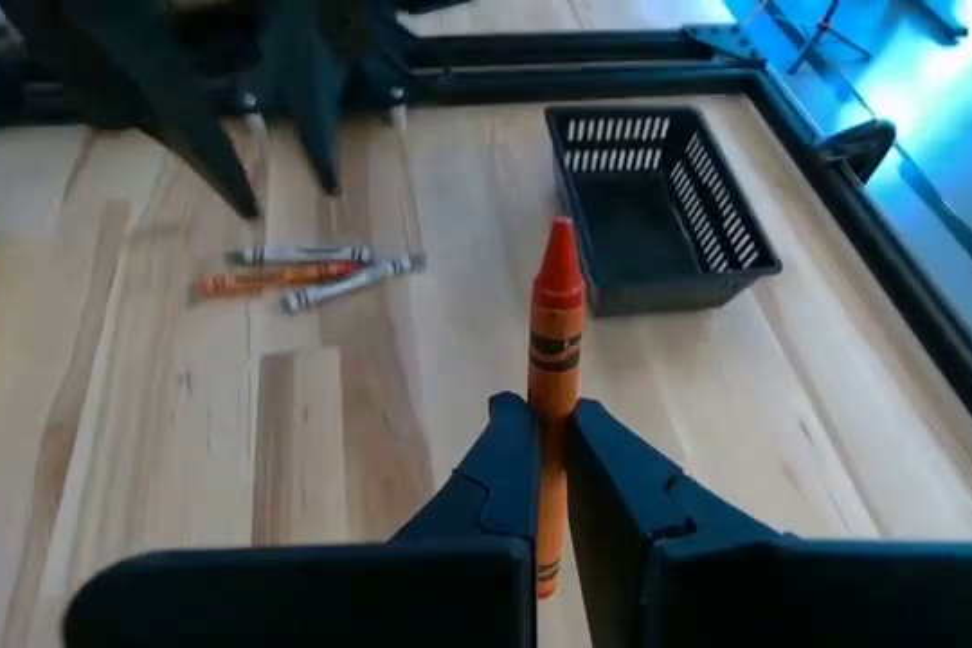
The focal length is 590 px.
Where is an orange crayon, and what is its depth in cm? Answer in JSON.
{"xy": [233, 285], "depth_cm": 35.4}
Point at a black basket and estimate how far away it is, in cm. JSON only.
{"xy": [677, 251], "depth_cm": 40.2}
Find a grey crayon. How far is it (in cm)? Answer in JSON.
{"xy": [305, 297], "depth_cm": 35.1}
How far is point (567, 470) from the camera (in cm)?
9.2
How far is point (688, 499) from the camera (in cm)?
6.8
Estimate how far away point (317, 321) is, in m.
0.347
